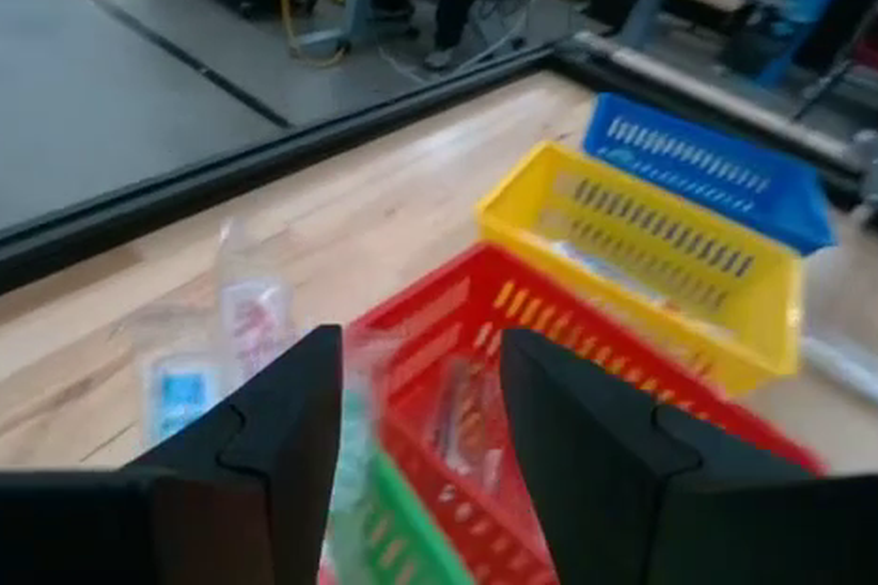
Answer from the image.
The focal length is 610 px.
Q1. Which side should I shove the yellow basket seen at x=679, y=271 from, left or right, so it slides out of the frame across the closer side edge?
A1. Left

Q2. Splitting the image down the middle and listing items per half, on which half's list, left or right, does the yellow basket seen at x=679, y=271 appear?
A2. Right

